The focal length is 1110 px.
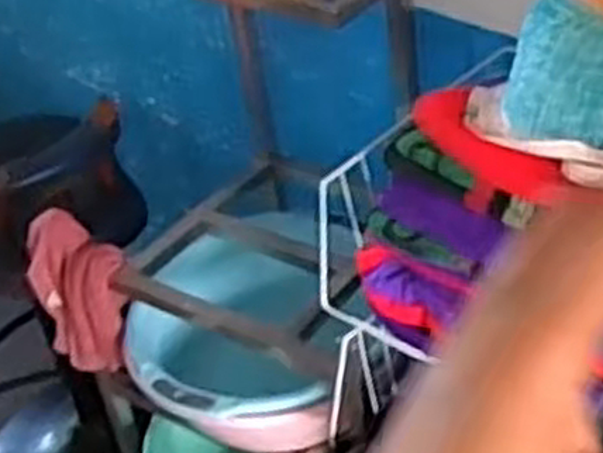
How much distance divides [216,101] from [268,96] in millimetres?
302

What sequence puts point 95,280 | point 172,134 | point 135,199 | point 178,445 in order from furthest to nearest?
point 172,134
point 135,199
point 178,445
point 95,280

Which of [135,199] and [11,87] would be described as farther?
[11,87]

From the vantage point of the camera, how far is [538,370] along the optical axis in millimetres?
248

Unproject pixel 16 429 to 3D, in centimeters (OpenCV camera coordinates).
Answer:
(-50.6, 36.2, 200.6)

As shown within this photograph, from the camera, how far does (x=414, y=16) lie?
1140 mm

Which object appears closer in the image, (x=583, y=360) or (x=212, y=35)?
(x=583, y=360)

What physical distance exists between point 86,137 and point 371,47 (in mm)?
390

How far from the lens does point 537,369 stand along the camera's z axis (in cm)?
24.8

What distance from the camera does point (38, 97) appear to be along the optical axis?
193.3cm

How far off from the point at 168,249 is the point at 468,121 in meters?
0.511

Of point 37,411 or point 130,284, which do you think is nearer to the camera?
point 130,284

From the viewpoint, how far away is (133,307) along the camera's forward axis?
1.344 metres

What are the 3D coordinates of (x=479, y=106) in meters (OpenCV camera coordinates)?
(0.153, -0.103, 0.943)

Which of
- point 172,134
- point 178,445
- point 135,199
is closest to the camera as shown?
point 178,445

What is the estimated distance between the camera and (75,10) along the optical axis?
1.789 metres

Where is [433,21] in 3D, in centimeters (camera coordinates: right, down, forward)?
(13.7, -21.4, 115.1)

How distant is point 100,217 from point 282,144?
27.4 centimetres

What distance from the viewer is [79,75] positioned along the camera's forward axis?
1867mm

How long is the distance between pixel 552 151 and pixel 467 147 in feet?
0.255

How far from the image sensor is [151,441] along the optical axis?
55.33 inches

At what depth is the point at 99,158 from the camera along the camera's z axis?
147.6cm

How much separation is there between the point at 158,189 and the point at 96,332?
2.077 feet
